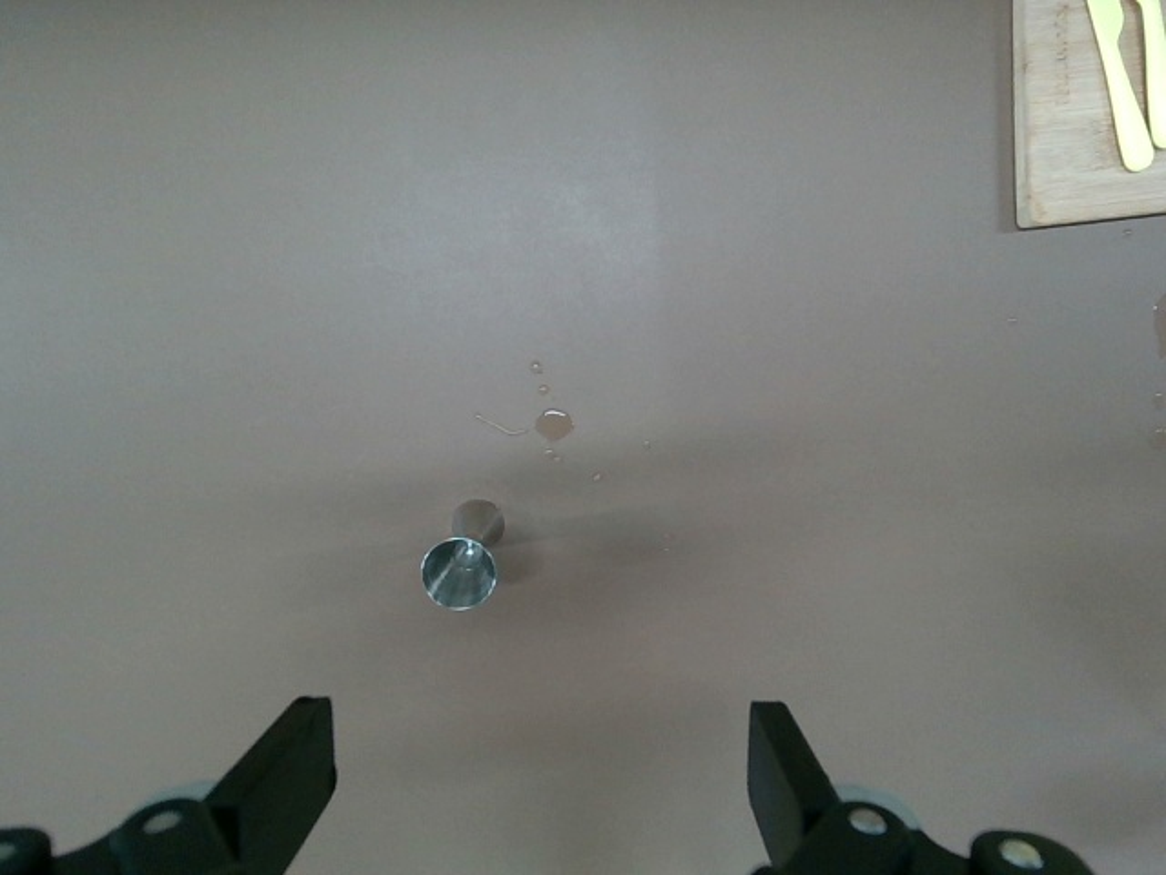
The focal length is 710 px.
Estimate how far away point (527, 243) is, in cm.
52.5
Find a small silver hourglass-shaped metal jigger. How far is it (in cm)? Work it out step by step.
Position in the image: (460, 573)
Endpoints: (431, 549), (492, 558)
Span in the image = √((492 - 431)² + (558 - 549)²) = 62 px
True span ≈ 4.0 cm
Depth = focal length · true span / span in the image = 710 · 4.0 / 62 = 45.8 cm
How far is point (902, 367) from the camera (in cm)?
56.0
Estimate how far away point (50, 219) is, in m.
0.500
